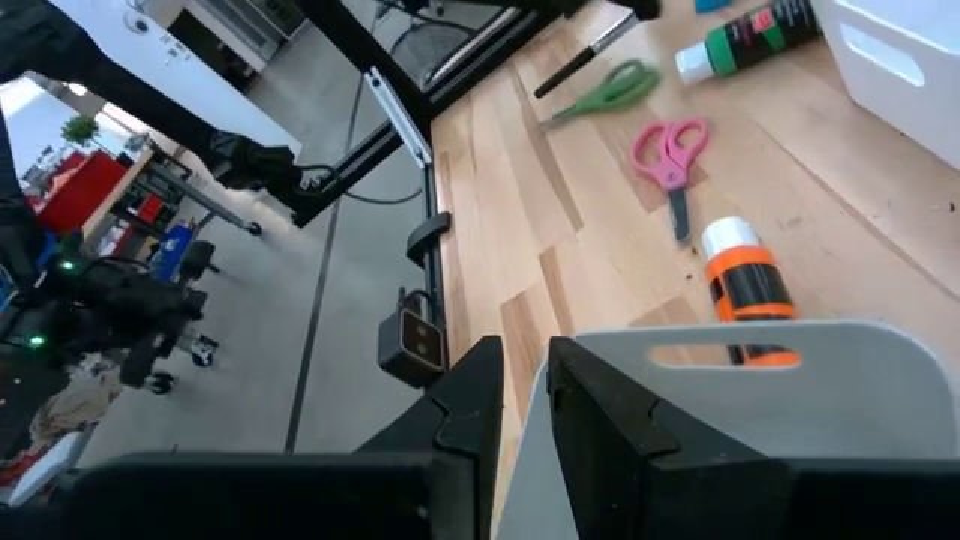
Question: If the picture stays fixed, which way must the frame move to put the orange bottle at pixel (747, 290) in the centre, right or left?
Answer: right

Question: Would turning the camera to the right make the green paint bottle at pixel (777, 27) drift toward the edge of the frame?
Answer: no

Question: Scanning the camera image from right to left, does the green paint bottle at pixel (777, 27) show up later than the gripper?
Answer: no

